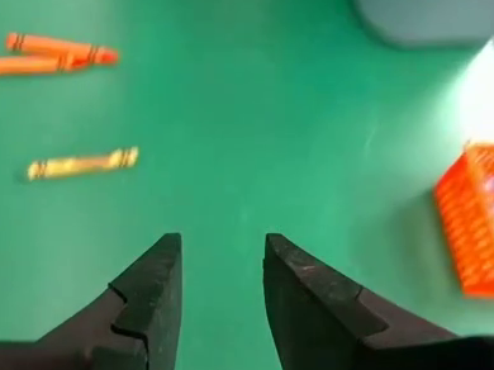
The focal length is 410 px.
[request] Stitching this image onto the left end of a panorama, would the yellow-gold crayon at (65,166) sit nearer the stitch line than the far edge?
A. no
B. yes
[reply] A
[request] Taking image rows numbered from the bottom, is the row of the yellow-gold crayon at (65,166) minus the row of the orange-red crayon at (23,43) positive or negative?
A. negative
B. positive
[reply] A
[request] Would tapping the orange-red crayon at (23,43) from the left move it closer to the middle of the image?
A. yes
B. no
[reply] A
[request] From the camera's view, which side of the gripper, right or left, is the same side the yellow-gold crayon at (65,166) is on?
A. left
B. right
[reply] A
